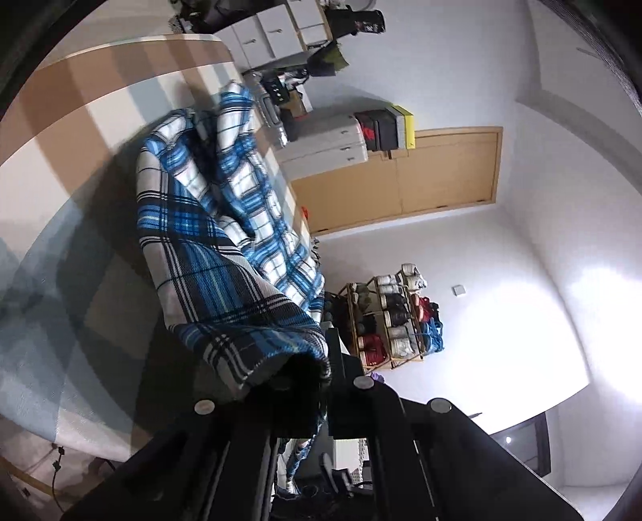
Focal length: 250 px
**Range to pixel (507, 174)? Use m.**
around 1.91 metres

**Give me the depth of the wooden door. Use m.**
around 2.02 metres

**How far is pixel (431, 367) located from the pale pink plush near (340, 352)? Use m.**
no pale pink plush in this image

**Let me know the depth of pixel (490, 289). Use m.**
around 1.71 metres

